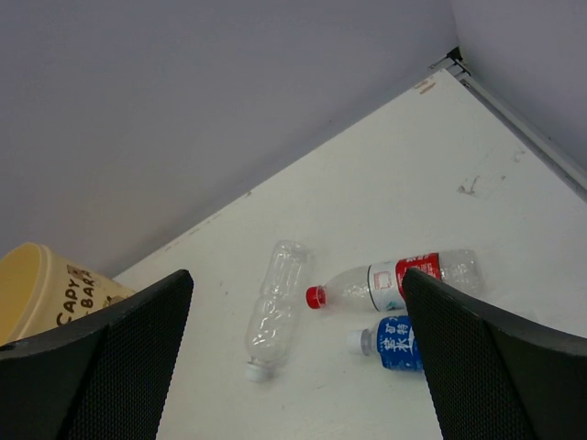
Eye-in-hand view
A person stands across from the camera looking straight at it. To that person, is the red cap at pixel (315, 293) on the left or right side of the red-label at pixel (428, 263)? right
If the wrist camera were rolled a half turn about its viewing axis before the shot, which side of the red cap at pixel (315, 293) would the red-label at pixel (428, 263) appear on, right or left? left
